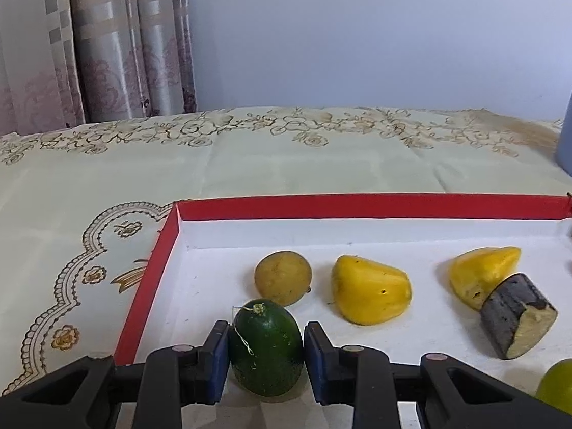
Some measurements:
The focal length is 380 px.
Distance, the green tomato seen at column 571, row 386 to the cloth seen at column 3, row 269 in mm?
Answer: 349
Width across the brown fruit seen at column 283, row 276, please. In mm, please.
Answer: 28
